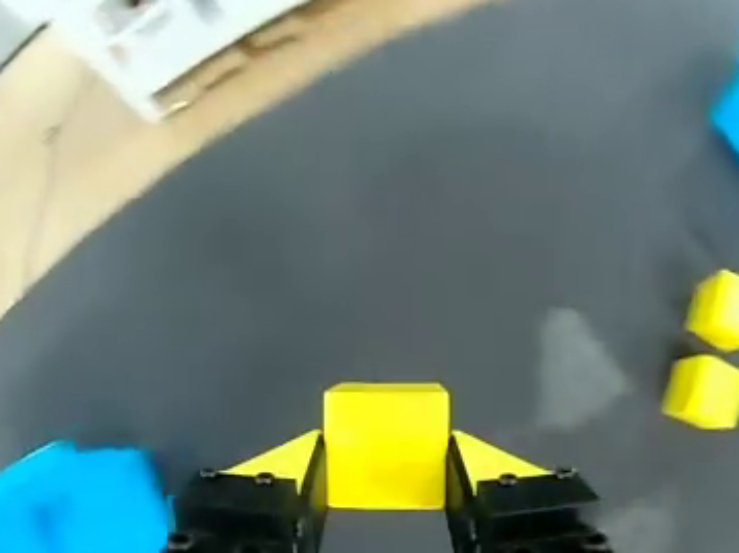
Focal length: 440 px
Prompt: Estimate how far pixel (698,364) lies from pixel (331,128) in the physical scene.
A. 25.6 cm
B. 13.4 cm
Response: A

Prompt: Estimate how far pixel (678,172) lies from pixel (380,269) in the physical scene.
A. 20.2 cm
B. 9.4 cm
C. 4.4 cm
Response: A

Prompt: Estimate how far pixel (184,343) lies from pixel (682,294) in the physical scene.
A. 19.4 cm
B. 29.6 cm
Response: B

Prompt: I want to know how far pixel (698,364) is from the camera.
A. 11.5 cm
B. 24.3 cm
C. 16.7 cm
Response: C

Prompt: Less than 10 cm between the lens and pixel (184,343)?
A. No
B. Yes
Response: A

